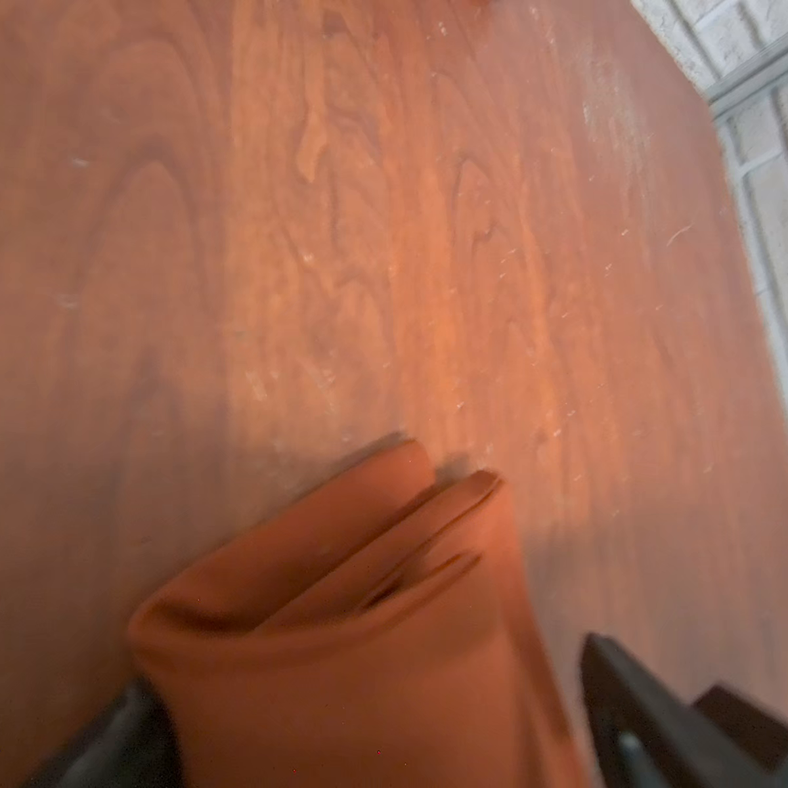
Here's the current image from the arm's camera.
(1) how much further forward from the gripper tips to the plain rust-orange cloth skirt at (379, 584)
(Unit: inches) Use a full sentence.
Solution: For the fingertips to be even with the plain rust-orange cloth skirt at (379, 584), the arm must advance 0.8 in.
